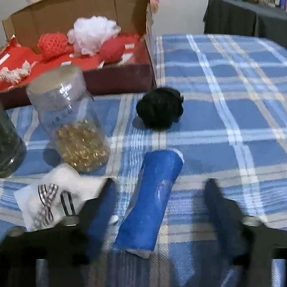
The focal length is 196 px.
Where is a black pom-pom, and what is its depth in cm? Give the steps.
Location: (159, 108)
Opposite edges: (136, 106), (183, 111)
Span in pixels = √((183 − 136)² + (111 − 106)²) = 47 px
Physical span ≈ 4.3 cm
Depth = focal length × physical span ÷ span in pixels = 196 × 4.3 ÷ 47 = 17.9 cm
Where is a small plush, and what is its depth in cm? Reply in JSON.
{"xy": [56, 200], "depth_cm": 11.1}
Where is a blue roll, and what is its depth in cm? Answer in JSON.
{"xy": [151, 200], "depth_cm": 11.3}
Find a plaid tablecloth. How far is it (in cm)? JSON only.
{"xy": [271, 121], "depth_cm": 17.5}
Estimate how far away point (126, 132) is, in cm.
17.8
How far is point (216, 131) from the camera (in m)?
0.17
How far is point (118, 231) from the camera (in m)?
0.11
